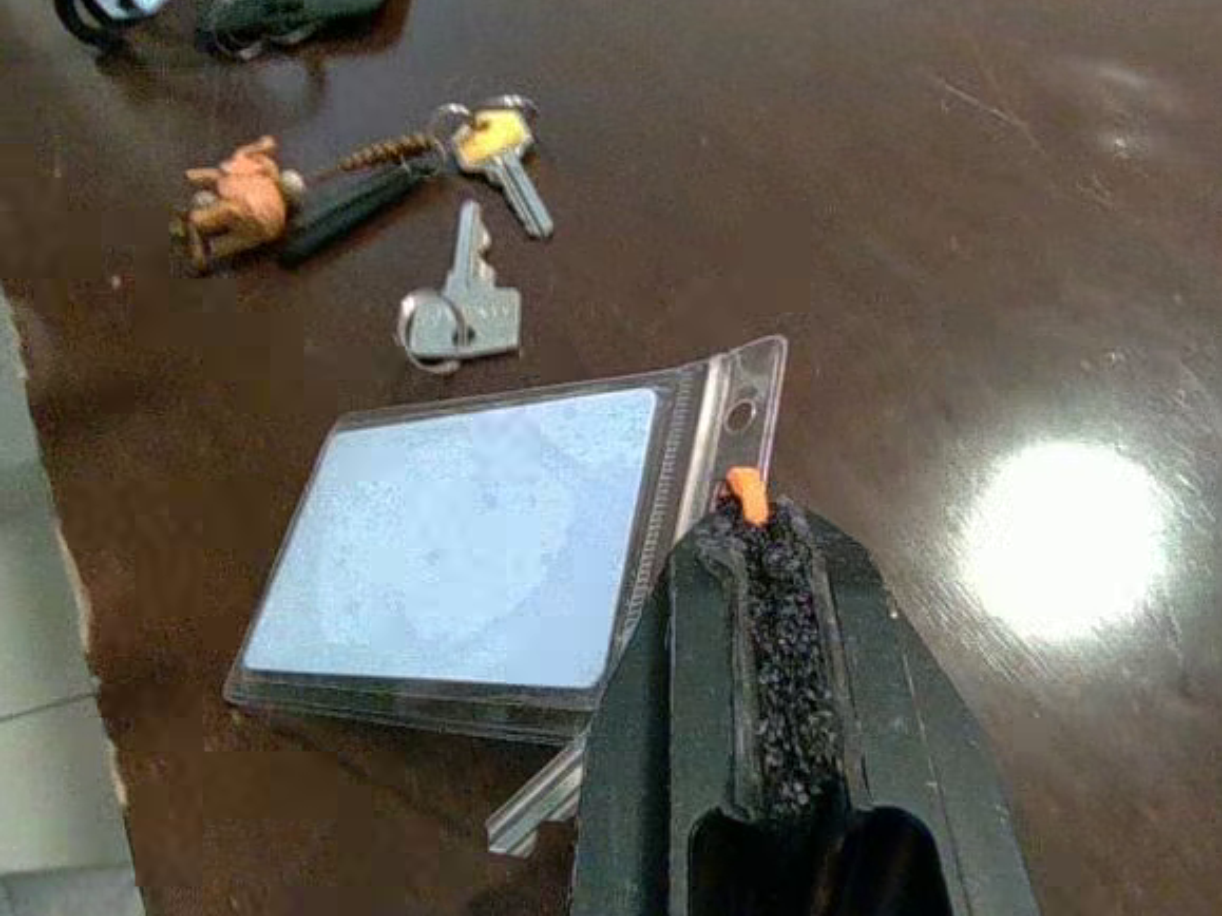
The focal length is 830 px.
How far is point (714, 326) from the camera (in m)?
0.199
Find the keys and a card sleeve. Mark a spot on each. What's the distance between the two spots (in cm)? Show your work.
Keys: pixel (469, 237), depth ≈ 22.7 cm
Card sleeve: pixel (497, 545), depth ≈ 13.9 cm
Offset across the image ≈ 7.7 cm
Depth offset = 22.7 − 13.9 = 8.8 cm
Straight-line distance = √(offset across the image² + depth offset²) = √(7.7² + 8.8²) = 11.7 cm
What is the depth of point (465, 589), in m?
0.137
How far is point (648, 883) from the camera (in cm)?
6.1
